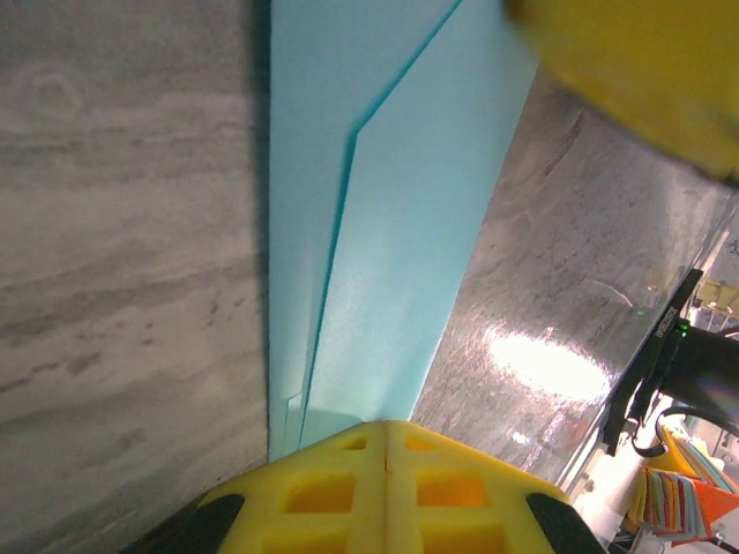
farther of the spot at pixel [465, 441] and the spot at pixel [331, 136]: The spot at pixel [465, 441]
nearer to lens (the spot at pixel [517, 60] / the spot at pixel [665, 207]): The spot at pixel [517, 60]
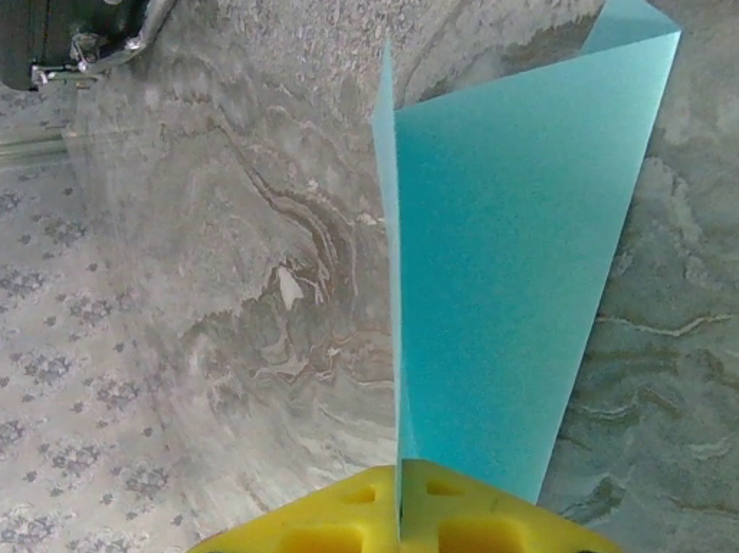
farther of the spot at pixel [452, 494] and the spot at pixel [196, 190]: The spot at pixel [196, 190]
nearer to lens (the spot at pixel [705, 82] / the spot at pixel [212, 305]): The spot at pixel [705, 82]
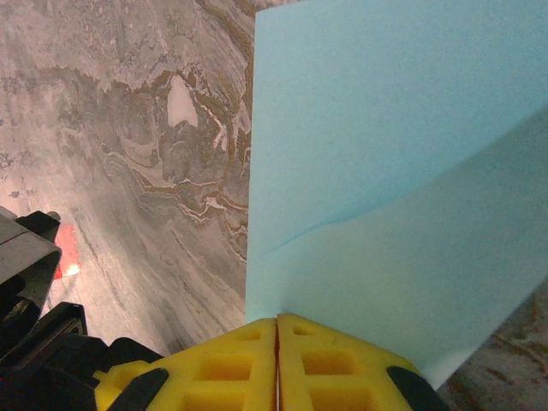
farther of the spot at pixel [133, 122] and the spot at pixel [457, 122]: The spot at pixel [133, 122]
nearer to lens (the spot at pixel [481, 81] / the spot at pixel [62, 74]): The spot at pixel [481, 81]
